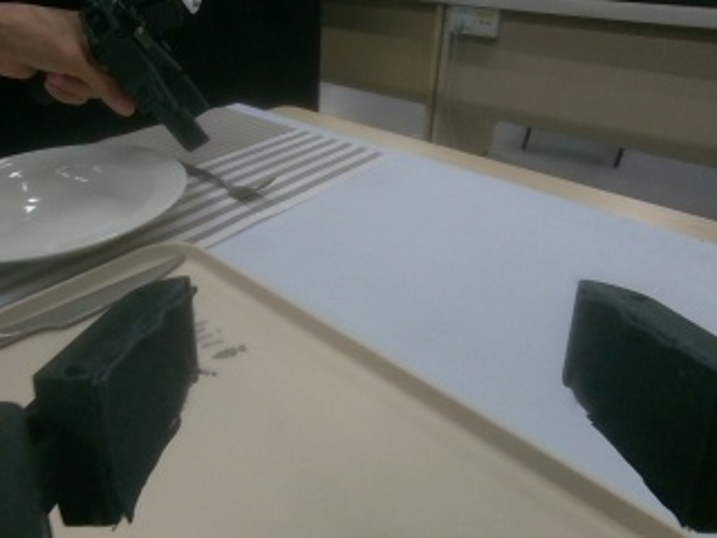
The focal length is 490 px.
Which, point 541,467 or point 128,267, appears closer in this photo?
point 541,467

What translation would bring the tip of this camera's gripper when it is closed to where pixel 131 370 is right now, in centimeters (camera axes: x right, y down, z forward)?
(-3.5, 0.8, -4.6)

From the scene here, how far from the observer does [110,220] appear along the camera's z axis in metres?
0.402

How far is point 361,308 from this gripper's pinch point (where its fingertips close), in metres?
0.215

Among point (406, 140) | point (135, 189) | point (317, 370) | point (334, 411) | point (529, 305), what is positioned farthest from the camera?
point (406, 140)

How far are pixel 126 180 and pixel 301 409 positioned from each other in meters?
0.303

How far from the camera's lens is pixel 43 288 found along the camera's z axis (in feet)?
1.092

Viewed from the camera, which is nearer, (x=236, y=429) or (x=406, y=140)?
(x=236, y=429)

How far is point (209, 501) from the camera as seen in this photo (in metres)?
0.207

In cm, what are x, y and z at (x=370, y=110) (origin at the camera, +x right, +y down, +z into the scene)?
(4.6, -62.1, 191.6)

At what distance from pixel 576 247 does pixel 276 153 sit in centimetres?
33.0

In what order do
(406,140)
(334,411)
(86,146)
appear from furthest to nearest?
(406,140) > (86,146) > (334,411)

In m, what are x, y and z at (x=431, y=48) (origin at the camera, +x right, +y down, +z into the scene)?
(0.243, -0.743, 1.646)

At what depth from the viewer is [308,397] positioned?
10.13 inches

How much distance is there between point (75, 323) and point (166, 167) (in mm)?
183

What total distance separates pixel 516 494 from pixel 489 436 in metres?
0.028

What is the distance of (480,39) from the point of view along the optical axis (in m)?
1.541

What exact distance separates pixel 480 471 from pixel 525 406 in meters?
0.053

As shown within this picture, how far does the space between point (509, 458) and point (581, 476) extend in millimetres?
30

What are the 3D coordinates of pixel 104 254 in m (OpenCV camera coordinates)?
(-0.199, -0.011, 0.370)

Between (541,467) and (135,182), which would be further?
(135,182)

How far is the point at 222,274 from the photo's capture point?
34.3 centimetres

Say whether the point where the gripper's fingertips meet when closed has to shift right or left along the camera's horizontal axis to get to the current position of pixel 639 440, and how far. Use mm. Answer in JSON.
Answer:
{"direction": "right", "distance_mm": 43}

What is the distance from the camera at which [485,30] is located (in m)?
1.519

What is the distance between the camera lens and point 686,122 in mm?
1366

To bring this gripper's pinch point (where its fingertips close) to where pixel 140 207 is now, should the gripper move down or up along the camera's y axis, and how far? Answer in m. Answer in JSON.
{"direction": "up", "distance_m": 0.057}

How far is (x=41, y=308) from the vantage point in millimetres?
305
